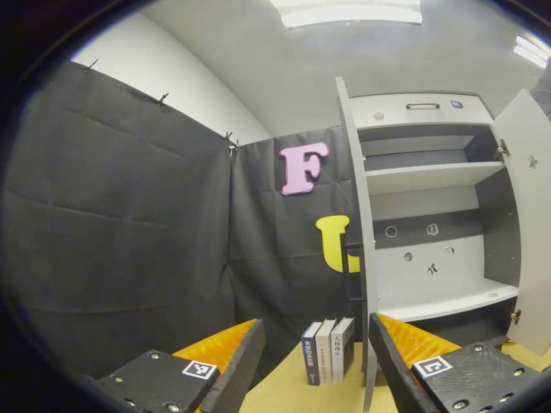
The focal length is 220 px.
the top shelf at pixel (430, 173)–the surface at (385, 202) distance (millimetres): 237
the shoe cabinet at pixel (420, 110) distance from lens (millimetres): 432
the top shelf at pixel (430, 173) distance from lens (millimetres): 491
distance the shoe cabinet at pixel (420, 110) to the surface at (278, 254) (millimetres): 880
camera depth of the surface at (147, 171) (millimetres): 863
